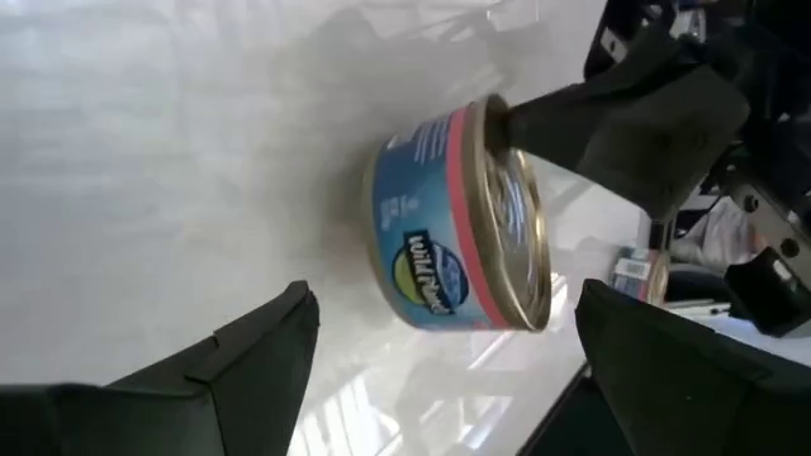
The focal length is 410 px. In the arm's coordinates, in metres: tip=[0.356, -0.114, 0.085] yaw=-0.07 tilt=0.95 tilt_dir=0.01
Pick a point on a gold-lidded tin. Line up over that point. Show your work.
Gold-lidded tin: at (451, 202)
Going straight down, the gripper lands at: (293, 257)
Error right in the picture: about 0.019 m
Error up in the picture: about 0.022 m
Picture right, in the arm's axes = (cos(yaw), sin(yaw)) = (cos(-0.07), sin(-0.07)) = (0.998, -0.070)
Picture up, in the arm's axes = (-sin(yaw), cos(yaw)) = (0.070, 0.998)
Move = error right * picture right + error up * picture up = 0.019 * (0.998, -0.070) + 0.022 * (0.070, 0.998) = (0.021, 0.021) m
New position = tip + move = (0.356, -0.114) + (0.021, 0.021) = (0.377, -0.093) m
Distance to move = sqrt(0.021^2 + 0.021^2) = 0.030 m
Already lined up (within 0.02 m)? 0.030 >= 0.02, so no
